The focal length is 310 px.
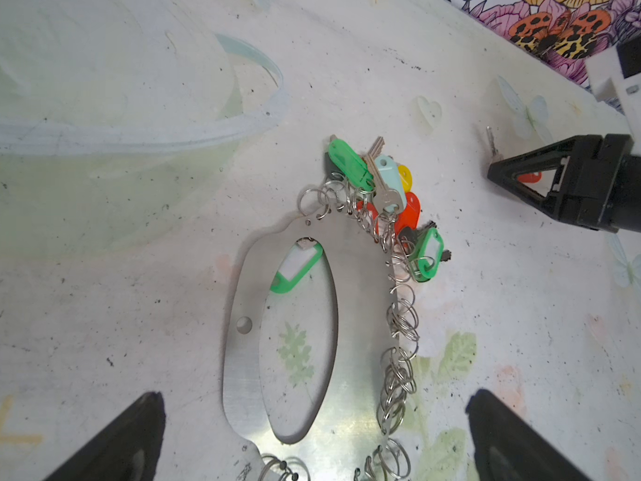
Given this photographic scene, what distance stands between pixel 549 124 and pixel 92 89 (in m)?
0.519

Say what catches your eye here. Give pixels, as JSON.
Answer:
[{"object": "keyring", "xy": [360, 302]}, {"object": "clear plastic bowl", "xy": [75, 123]}, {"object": "orange tag", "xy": [528, 177]}]

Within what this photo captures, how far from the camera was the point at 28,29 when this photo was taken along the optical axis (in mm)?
175

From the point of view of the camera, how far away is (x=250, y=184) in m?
0.214

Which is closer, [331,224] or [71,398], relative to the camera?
[71,398]

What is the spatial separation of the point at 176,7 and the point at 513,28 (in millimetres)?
484

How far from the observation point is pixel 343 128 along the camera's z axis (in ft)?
0.863

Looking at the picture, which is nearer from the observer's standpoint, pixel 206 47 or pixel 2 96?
pixel 2 96

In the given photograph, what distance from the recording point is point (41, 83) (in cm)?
17.2

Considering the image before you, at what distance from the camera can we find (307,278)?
0.709 ft

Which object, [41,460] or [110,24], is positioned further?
[110,24]

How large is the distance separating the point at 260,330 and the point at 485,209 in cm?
25.6

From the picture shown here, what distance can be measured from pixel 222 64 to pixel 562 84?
1.747ft

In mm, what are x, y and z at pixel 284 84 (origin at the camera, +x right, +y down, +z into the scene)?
(-29, -116, 247)

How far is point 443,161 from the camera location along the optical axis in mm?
311

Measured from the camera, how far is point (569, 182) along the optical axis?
0.253 meters

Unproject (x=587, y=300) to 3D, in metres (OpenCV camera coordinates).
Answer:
(0.307, 0.064, 0.365)

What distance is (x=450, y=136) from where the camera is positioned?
32.6 centimetres
